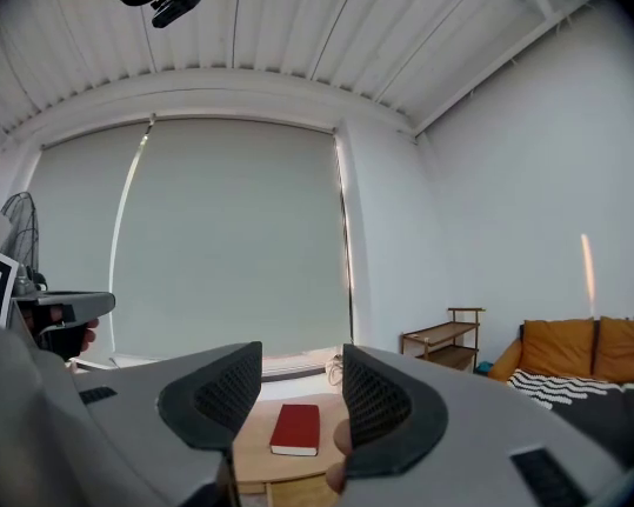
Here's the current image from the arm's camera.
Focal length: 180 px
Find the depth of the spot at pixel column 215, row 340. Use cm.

94.6 cm

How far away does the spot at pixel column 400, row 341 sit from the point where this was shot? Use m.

1.189 m

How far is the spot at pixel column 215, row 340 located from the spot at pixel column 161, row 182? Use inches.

46.0 in

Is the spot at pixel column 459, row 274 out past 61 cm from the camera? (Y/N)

Y

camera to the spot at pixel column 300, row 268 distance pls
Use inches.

48.7 in

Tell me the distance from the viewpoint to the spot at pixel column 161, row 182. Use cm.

96.5 cm

